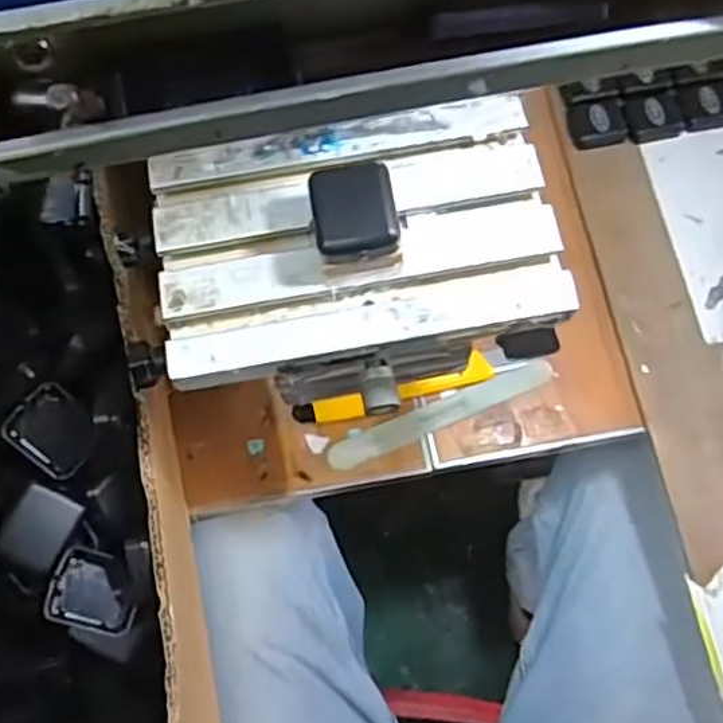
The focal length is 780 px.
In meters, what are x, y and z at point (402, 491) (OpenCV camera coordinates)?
(0.064, 0.202, 1.218)

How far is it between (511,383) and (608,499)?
0.160 m

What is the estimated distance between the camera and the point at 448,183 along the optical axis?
396 millimetres

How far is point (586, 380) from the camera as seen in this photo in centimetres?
58.1

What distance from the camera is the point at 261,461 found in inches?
22.44

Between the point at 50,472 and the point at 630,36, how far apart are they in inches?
14.56

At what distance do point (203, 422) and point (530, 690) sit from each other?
343 millimetres

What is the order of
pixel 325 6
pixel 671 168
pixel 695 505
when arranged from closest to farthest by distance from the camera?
pixel 325 6 < pixel 695 505 < pixel 671 168

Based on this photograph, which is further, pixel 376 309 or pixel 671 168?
pixel 671 168

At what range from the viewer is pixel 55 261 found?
444 millimetres

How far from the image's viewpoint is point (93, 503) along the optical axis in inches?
17.23

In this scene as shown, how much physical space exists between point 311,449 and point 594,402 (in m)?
0.212

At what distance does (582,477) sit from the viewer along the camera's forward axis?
0.690 m

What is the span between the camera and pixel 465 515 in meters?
1.219

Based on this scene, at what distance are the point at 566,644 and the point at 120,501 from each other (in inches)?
15.31

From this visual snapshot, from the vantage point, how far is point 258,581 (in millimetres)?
571

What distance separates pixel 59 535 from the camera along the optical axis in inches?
16.61

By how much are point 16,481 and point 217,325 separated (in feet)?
0.483

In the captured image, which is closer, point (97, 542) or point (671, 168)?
point (97, 542)

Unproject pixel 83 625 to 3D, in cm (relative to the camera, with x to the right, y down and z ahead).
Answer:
(-14.7, 13.9, 41.5)

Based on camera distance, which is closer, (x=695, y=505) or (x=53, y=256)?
(x=53, y=256)

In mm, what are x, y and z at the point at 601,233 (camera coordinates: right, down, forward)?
(190, -102, 616)

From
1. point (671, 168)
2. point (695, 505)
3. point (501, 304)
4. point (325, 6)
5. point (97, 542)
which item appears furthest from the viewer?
point (671, 168)
